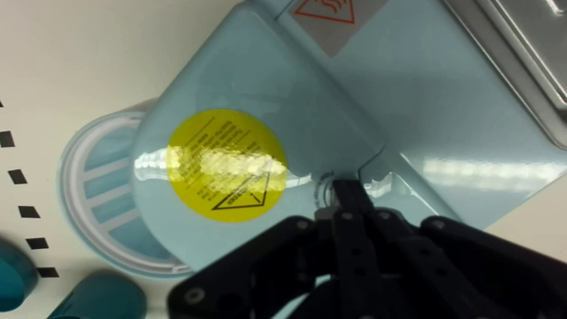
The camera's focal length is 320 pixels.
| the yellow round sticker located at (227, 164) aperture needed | 6.5 cm |
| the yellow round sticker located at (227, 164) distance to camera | 17.2 cm |
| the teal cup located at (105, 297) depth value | 43.9 cm |
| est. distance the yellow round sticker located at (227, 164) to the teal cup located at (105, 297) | 38.8 cm |
